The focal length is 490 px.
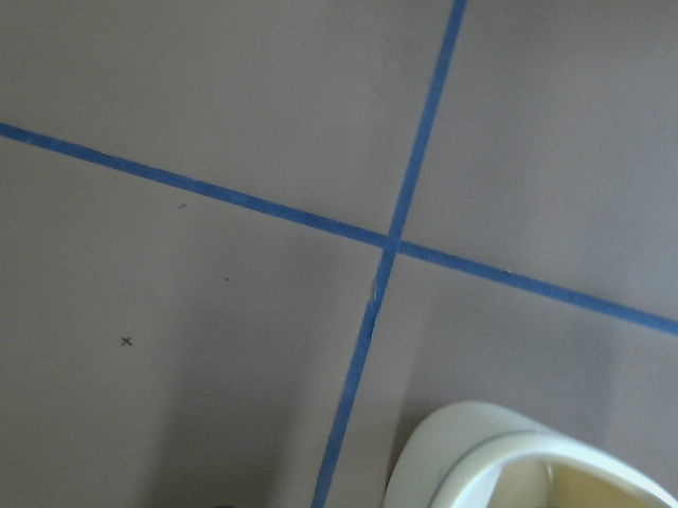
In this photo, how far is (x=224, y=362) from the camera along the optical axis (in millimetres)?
363

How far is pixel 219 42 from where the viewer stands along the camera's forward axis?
39.0 centimetres

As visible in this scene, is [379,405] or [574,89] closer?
[379,405]

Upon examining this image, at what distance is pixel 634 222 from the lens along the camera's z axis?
378mm

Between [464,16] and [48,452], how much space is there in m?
0.460

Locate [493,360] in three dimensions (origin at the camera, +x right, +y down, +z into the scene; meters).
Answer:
(0.114, 0.081, 0.365)

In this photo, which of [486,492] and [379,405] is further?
[379,405]

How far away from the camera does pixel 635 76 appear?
0.391 metres

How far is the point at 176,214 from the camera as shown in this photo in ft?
1.228

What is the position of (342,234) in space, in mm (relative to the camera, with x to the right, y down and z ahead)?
(2, -14, 374)

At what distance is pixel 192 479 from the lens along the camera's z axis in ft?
1.158

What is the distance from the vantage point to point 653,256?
375mm

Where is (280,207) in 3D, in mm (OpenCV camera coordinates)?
(-46, -34, 375)

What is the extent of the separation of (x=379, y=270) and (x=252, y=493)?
0.611 ft

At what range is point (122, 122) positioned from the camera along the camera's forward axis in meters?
0.382

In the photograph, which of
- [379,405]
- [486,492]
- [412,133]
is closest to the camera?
[486,492]

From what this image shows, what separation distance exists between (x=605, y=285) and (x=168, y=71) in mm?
377

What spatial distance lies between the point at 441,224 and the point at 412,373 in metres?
0.114

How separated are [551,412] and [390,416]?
0.119 meters

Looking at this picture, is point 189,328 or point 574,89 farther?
point 574,89

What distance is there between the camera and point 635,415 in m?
0.361

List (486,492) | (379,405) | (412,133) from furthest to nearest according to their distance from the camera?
1. (412,133)
2. (379,405)
3. (486,492)

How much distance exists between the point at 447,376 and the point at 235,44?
0.306 meters
